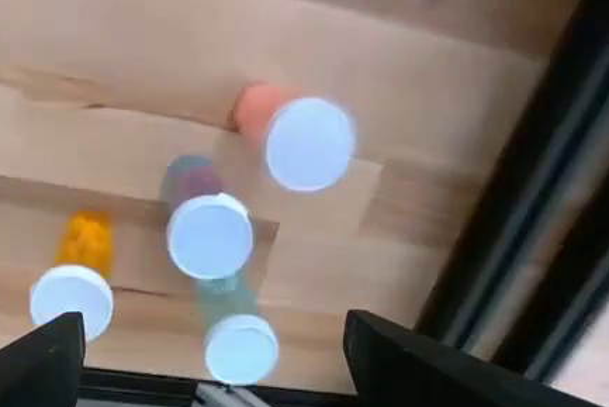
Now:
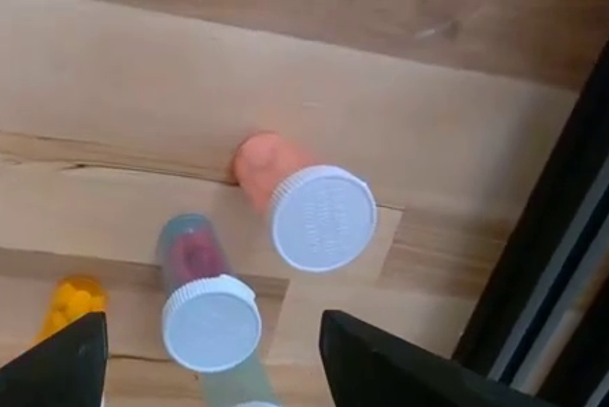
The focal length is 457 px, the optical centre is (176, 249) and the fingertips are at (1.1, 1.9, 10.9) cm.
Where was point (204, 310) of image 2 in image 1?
[204, 218]
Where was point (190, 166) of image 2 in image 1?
[195, 112]
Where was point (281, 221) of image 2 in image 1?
[272, 145]
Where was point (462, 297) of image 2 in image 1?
[434, 248]
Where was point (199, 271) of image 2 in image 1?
[199, 192]
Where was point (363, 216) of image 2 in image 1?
[344, 139]
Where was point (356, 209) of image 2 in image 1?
[338, 132]
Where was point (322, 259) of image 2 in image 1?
[309, 179]
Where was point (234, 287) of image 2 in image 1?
[231, 203]
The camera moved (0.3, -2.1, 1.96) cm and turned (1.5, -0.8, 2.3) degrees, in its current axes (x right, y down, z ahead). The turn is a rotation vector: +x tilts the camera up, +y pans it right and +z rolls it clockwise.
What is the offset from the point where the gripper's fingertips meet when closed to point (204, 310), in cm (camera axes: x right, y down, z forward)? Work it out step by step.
Match in image 1: (204, 218)
Lens distortion: small
Without the rotation = (204, 218) rotated by (-1.5, 0.8, -2.3) degrees = (209, 229)
Parallax in y = 229 - 310 = -81 px
Pixels from centre = 229 - 249 = -20 px
Depth = (focal length × move down - pixels from centre × move ahead) / parallax = (457 × (-2.1) - (-20) × 1.96) / (-81) = (-959.7 - (-39.2)) / (-81) = -920.5 / (-81) = 11.4 cm
Right of the camera = (x - centre x) × depth / focal length = (204 - 176) × 11.4 / 457 = 0.7 cm
Down from the camera = (y - centre y) × depth / focal length = (310 - 249) × 11.4 / 457 = 1.5 cm
From the fingertips = (right, down, depth) - fingertips = (0.7, 1.5, 11.4) - (1.1, 1.9, 10.9) = (-0.4, -0.4, 0.5) cm
Would the fingertips close on that exact spot? maybe
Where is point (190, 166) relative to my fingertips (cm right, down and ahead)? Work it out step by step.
Match in image 1: (195, 112)
Lens distortion: small
Without the rotation = (195, 112) rotated by (-1.5, 0.8, -2.3) degrees = (196, 124)
Parallax in y = 124 - 166 = -42 px
Pixels from centre = 124 - 249 = -125 px
Depth = (focal length × move down - pixels from centre × move ahead) / parallax = (457 × (-2.1) - (-125) × 1.96) / (-42) = (-959.7 - (-245)) / (-42) = -714.7 / (-42) = 17.0 cm
Right of the camera = (x - centre x) × depth / focal length = (190 - 176) × 17.0 / 457 = 0.5 cm
Down from the camera = (y - centre y) × depth / focal length = (166 - 249) × 17.0 / 457 = -3.1 cm
From the fingertips = (right, down, depth) - fingertips = (0.5, -3.1, 17.0) - (1.1, 1.9, 10.9) = (-0.6, -5.0, 6.1) cm
Would the fingertips close on that exact spot? no
